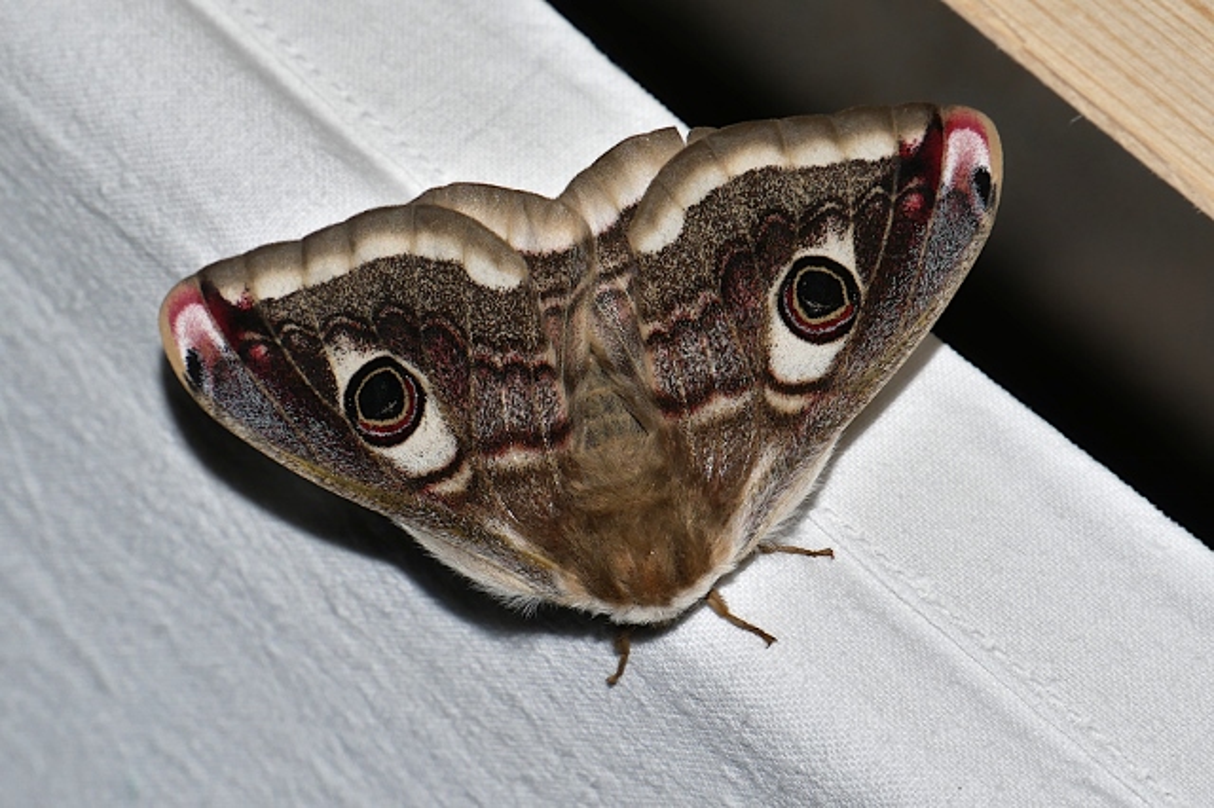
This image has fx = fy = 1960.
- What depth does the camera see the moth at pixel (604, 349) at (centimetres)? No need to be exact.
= 14
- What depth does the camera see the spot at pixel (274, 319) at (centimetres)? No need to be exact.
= 14
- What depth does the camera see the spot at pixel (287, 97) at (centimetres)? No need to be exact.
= 16
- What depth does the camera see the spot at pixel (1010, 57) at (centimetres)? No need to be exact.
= 14
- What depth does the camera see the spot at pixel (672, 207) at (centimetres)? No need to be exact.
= 14
